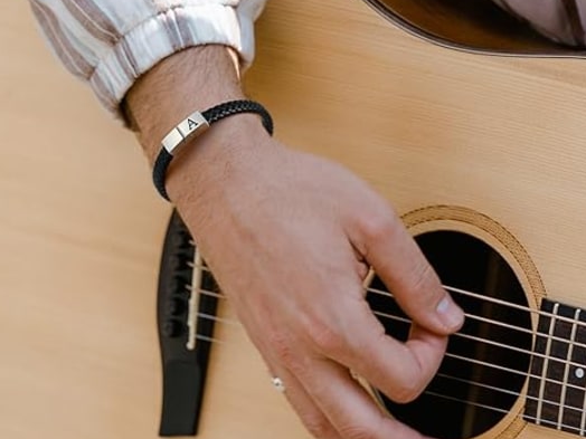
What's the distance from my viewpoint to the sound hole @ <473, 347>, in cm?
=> 82.0 cm
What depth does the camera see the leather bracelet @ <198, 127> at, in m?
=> 0.780 m
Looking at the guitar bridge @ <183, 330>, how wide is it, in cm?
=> 2.6 cm
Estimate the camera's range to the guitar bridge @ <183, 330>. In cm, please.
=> 85.3 cm
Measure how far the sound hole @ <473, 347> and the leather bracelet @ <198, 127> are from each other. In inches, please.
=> 6.5 in
